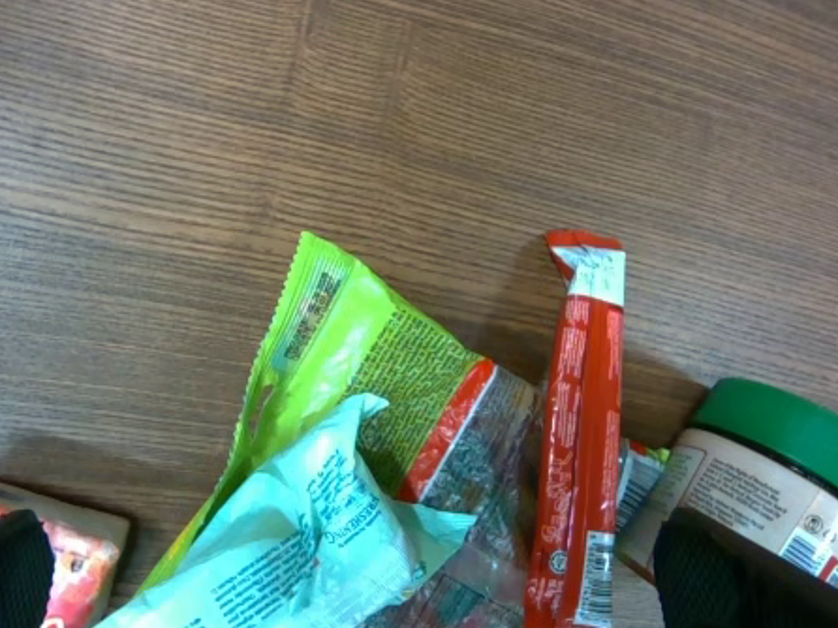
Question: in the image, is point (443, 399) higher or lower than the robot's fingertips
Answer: higher

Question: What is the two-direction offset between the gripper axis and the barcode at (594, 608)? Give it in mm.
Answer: right by 83 millimeters / down by 106 millimeters

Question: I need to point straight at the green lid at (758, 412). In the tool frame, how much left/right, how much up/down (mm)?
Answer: right by 146 millimeters / down by 51 millimeters

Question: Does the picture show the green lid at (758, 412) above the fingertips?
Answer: yes

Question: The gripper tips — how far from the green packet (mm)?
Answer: 120 millimeters

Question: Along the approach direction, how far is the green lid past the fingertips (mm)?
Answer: 113 millimeters

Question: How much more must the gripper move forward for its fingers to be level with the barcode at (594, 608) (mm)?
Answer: 74 millimeters

